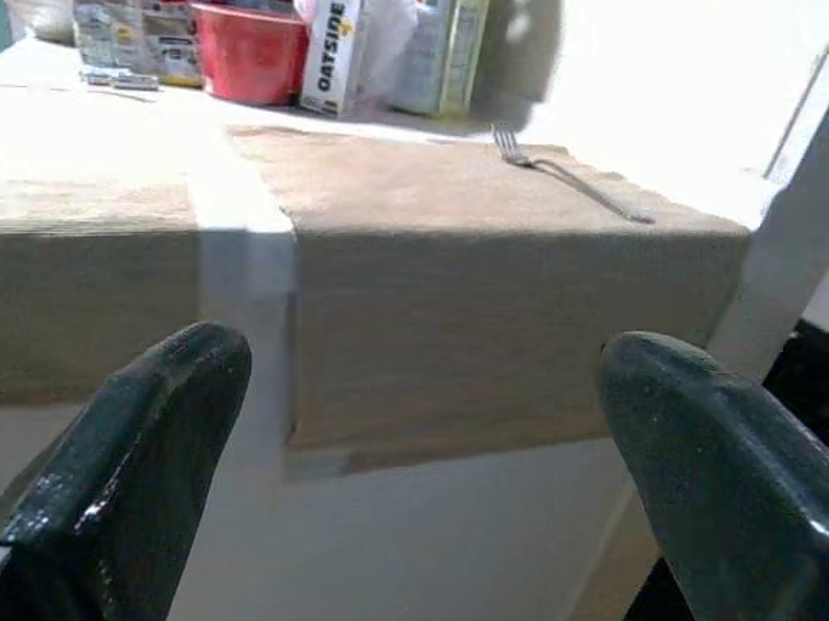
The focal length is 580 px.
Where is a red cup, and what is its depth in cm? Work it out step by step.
Location: (251, 49)
Opposite edges: (201, 50), (302, 62)
Size in the image = sqrt((302 - 201)^2 + (62 - 50)^2) = 102 px
True size: about 10.1 cm
Distance from the camera = focal length * true size / size in the image = 580 * 10.1 / 102 = 57.4 cm
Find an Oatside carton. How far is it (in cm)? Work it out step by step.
Location: (340, 20)
Opposite edges: (309, 45), (363, 54)
Size in the image = sqrt((363 - 309)^2 + (54 - 45)^2) = 55 px
True size: about 5.4 cm
Distance from the camera = focal length * true size / size in the image = 580 * 5.4 / 55 = 56.9 cm
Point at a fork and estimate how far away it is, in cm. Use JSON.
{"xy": [506, 140], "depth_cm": 58.7}
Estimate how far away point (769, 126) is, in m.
0.410
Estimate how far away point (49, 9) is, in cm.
75.1
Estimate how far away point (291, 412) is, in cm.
35.2
